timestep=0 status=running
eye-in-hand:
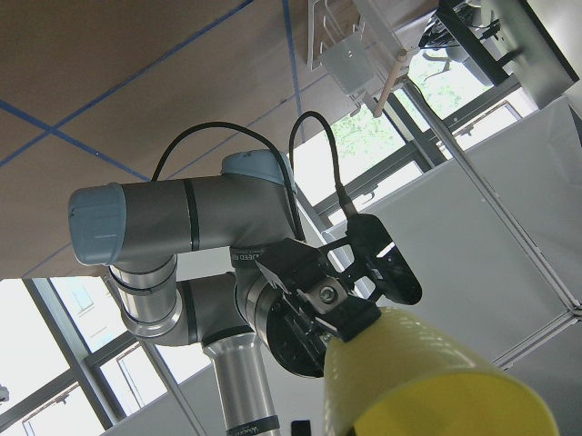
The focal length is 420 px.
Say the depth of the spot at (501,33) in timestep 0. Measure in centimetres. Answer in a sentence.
I'd estimate 107.3 centimetres.
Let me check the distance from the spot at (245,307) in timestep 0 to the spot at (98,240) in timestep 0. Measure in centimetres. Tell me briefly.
~15.6 centimetres
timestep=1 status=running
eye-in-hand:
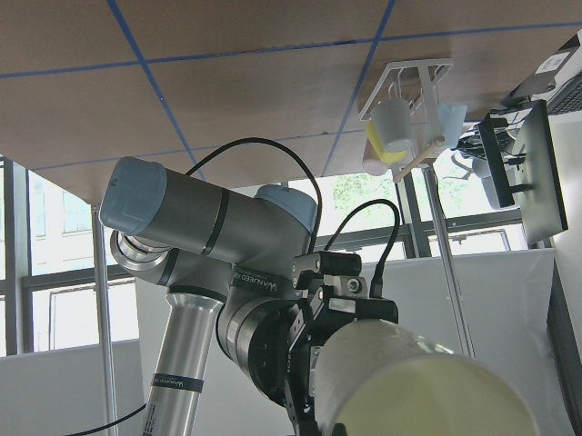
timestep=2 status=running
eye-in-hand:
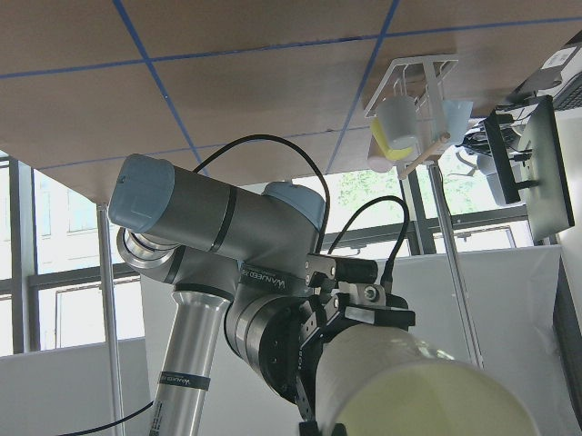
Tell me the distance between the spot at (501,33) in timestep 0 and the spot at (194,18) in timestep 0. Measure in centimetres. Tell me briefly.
Straight line: 85.8 centimetres.
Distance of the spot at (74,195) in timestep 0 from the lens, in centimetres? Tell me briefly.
Close to 38.2 centimetres.
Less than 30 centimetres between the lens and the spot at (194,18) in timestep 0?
No
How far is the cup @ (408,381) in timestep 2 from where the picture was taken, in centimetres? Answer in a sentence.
It's roughly 22.2 centimetres from the lens.
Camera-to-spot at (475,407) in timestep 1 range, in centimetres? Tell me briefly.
Close to 21.5 centimetres.
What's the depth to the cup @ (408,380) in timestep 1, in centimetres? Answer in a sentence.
It's 22.5 centimetres away.
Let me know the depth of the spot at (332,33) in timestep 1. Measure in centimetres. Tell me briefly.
Approximately 68.8 centimetres.
